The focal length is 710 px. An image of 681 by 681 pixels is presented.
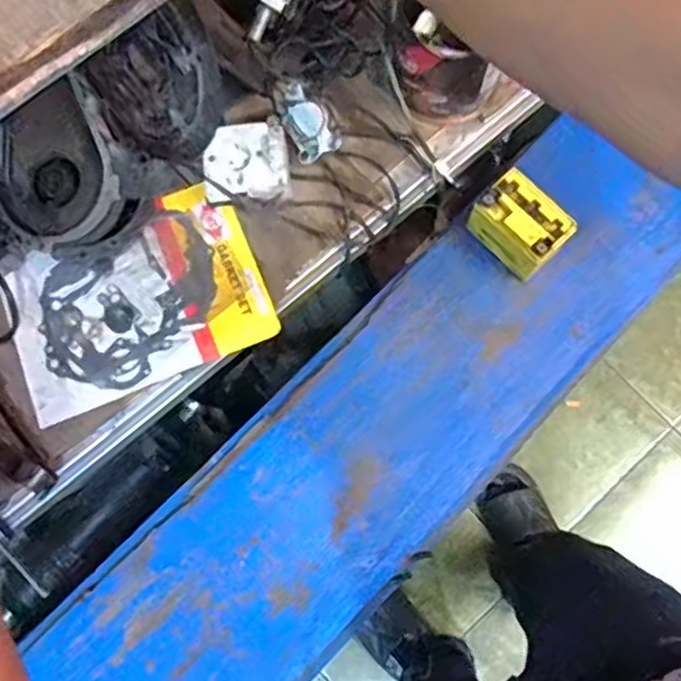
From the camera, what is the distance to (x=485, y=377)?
35.56 inches

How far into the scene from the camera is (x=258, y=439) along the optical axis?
878 millimetres

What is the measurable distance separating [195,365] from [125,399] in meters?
0.097

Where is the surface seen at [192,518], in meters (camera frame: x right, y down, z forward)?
(-0.178, 0.215, 0.848)

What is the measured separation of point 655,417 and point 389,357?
2.263ft

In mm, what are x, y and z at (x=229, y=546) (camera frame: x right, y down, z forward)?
(-133, 247, 842)

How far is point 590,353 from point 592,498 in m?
0.537

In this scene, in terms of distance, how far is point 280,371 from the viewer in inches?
47.55

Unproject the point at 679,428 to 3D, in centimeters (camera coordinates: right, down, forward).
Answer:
(65.7, 17.1, 137.3)

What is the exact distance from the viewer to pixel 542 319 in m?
0.898

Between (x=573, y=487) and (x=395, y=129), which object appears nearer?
(x=395, y=129)

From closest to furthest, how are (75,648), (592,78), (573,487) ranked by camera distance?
(592,78) < (75,648) < (573,487)

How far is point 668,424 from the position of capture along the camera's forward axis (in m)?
1.332

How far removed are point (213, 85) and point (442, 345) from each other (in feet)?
1.387

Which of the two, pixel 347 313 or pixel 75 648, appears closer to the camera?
pixel 75 648

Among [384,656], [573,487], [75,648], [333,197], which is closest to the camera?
[75,648]

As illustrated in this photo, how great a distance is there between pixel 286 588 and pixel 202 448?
0.401m

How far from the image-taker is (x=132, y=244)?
0.908 m

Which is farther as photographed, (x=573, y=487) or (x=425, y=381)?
(x=573, y=487)

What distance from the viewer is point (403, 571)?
85.2 centimetres

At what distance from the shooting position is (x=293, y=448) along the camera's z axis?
0.868m

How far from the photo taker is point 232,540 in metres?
0.844

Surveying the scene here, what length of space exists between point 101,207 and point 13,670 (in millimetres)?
662
